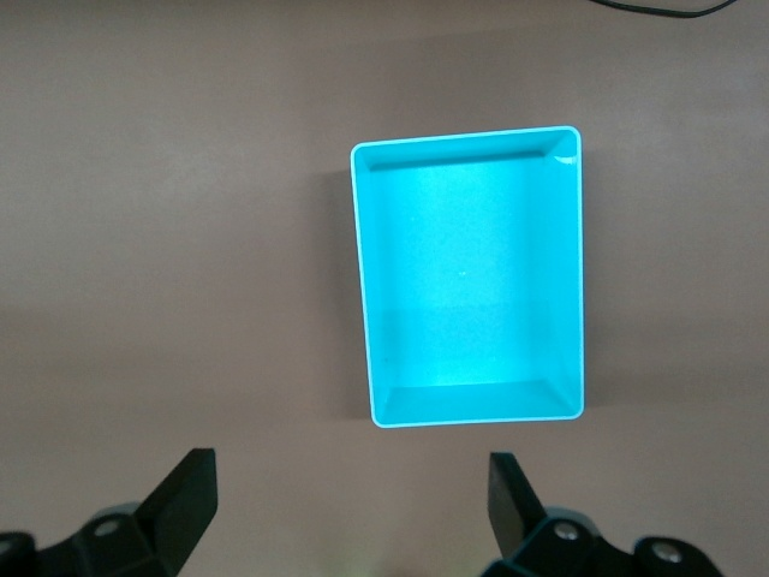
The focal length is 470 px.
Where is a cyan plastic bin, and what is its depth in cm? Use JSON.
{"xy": [469, 219], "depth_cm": 60.7}
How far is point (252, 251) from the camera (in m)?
0.630
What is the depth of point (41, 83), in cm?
61.4
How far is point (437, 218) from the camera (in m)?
0.609
